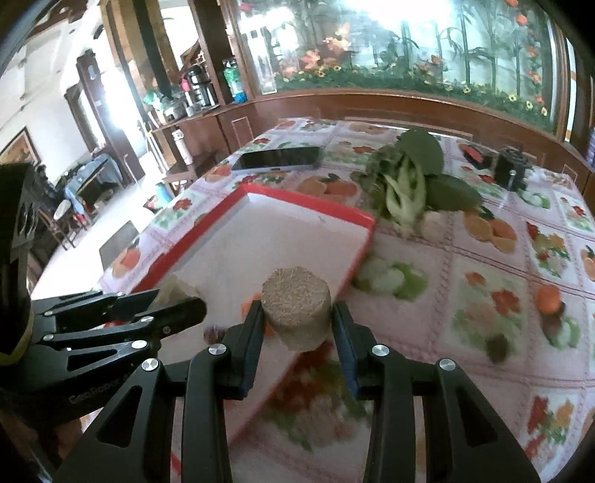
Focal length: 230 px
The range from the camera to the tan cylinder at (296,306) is 4.1 inches.
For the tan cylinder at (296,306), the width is 1.3 inches.
